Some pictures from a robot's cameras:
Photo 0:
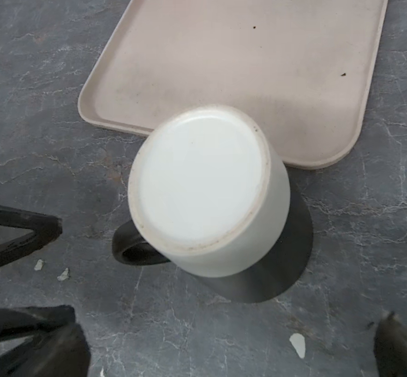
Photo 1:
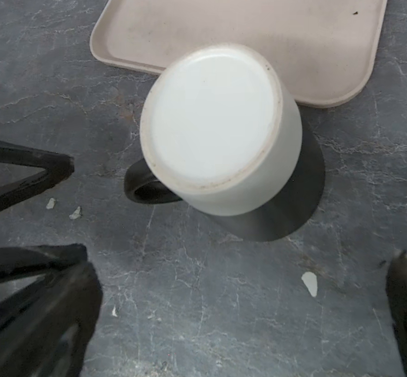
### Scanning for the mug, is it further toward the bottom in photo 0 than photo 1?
Yes.

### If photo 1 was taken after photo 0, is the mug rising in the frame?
Yes.

